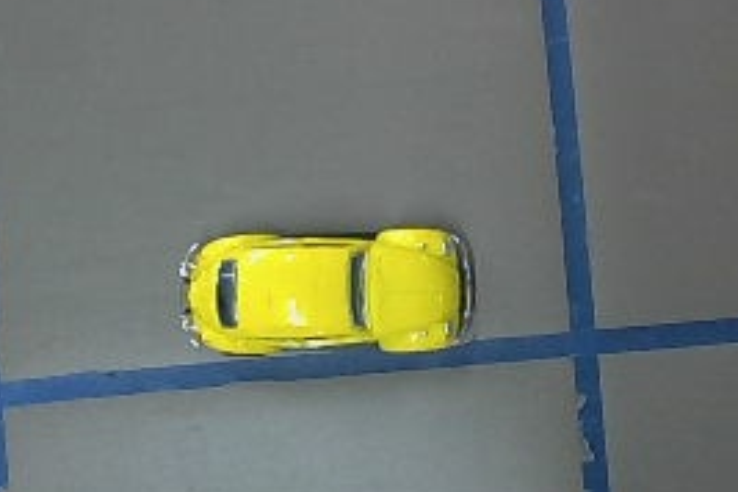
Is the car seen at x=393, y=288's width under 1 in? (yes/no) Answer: no
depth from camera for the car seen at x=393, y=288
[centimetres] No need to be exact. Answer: 48
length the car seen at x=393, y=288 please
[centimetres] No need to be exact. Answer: 11
